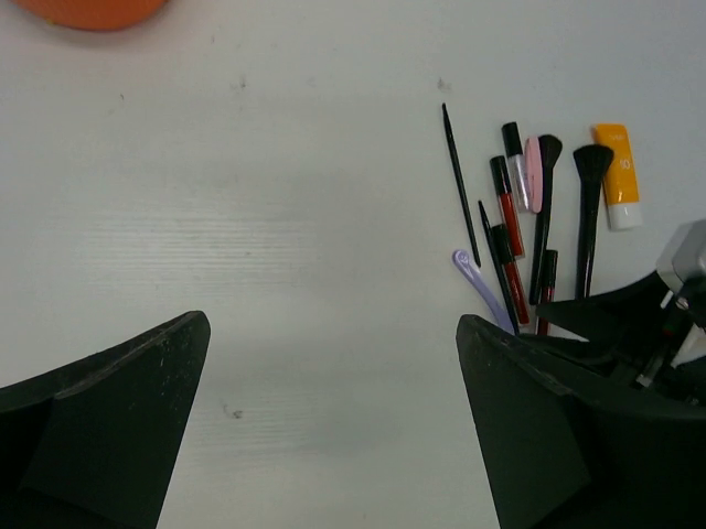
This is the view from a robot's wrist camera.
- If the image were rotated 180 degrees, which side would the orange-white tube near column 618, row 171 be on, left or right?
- left
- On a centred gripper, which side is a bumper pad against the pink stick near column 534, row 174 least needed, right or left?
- left
